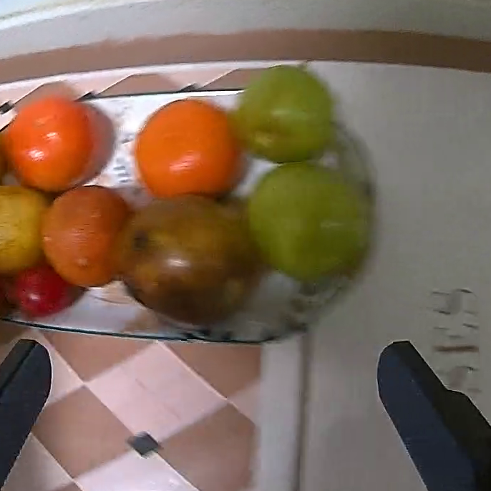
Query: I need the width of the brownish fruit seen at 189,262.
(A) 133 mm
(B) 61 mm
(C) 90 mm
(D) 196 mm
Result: (B)
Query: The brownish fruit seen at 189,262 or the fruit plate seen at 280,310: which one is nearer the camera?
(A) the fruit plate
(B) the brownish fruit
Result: (B)
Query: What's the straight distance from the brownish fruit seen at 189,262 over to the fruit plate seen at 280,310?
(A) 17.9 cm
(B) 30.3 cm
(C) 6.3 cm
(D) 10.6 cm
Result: (C)
